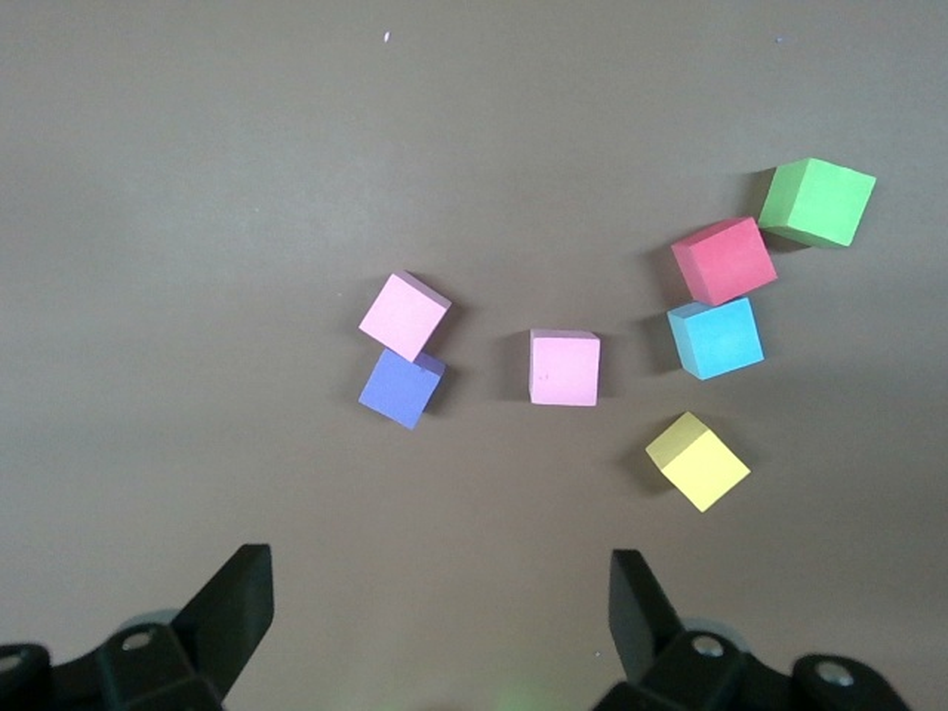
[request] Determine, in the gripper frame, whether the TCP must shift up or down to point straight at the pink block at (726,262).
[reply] up
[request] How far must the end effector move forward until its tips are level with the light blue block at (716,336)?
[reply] about 36.1 centimeters
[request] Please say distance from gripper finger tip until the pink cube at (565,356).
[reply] about 37.9 centimeters
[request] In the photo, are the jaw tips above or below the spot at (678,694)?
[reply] above
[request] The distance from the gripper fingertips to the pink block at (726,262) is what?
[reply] about 43.7 centimeters
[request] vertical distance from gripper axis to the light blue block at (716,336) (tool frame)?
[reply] up by 5.3 centimeters
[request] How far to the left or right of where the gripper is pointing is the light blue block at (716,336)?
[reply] right by 22.5 centimeters
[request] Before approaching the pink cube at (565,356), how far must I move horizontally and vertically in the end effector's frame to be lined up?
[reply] right by 8.9 centimeters / up by 3.5 centimeters
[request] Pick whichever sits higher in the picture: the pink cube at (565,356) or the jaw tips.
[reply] the pink cube at (565,356)
